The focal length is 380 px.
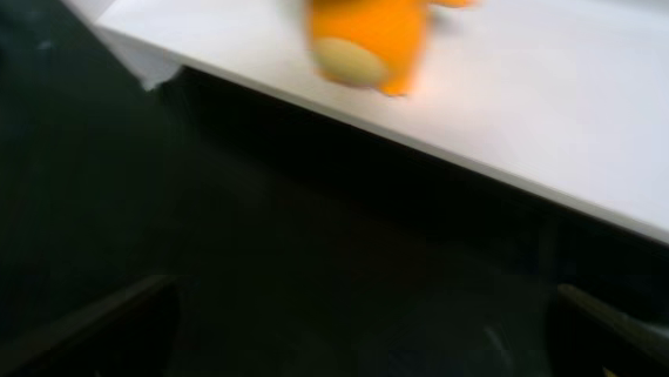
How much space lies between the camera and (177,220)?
32.6 cm

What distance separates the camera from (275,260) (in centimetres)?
29.7

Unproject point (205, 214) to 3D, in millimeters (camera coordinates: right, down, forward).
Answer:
(-108, 22, 324)

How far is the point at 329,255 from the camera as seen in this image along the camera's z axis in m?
0.292

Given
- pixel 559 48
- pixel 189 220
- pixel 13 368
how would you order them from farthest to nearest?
pixel 189 220 > pixel 559 48 > pixel 13 368

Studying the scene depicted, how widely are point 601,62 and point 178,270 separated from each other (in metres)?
0.325

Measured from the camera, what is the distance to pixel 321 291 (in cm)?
28.1

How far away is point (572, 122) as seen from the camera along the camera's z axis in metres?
0.203

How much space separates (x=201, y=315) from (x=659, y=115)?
318 millimetres

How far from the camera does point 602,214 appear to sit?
7.40 inches

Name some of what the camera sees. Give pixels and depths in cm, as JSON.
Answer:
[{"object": "orange plush", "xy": [379, 21], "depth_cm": 17.5}]

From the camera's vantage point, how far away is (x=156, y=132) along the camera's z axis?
0.371m

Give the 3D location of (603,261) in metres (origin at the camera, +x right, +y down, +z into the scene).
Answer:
(0.187, 0.051, 0.258)

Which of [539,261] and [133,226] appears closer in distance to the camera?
[539,261]

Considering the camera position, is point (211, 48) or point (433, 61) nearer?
point (433, 61)

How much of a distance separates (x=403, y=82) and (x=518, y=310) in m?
0.171

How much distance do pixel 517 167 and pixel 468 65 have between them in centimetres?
7.3

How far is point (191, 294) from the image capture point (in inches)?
11.64
